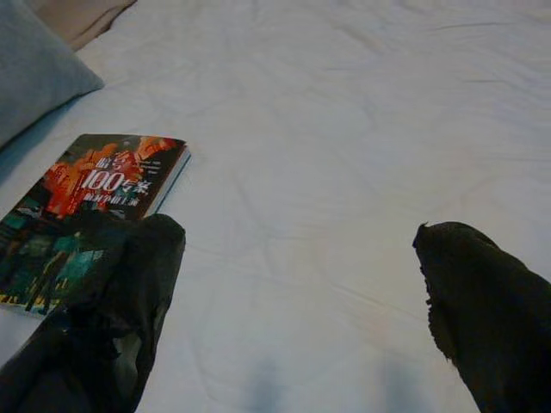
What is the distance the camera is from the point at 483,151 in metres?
0.320

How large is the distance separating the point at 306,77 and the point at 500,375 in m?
0.405

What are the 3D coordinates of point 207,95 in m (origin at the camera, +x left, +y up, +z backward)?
(0.081, 0.131, -0.421)

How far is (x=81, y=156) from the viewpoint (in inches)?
14.13

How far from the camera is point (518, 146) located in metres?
0.319

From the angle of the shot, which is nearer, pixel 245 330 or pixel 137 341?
pixel 137 341

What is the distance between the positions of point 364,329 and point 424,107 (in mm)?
253

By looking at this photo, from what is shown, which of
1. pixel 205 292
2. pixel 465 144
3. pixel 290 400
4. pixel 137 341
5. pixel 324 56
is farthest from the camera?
pixel 324 56

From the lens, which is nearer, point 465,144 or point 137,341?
point 137,341

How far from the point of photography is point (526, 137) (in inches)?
12.80

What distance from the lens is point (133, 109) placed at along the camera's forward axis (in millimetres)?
415

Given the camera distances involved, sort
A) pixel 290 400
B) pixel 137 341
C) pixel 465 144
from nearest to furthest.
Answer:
pixel 137 341 < pixel 290 400 < pixel 465 144

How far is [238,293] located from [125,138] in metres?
0.219

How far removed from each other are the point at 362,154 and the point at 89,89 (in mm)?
368

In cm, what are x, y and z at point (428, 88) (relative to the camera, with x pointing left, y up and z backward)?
(-17.4, 13.0, -38.8)

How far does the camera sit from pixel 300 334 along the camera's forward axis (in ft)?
0.767

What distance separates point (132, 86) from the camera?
0.451 meters

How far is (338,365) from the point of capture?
0.220m

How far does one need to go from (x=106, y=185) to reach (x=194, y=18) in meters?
0.378

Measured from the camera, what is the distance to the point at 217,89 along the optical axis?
0.428 m

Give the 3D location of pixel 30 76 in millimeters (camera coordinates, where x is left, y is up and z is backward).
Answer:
(280, 146, -396)

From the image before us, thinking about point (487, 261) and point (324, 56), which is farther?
point (324, 56)

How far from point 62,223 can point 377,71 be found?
37.9 cm
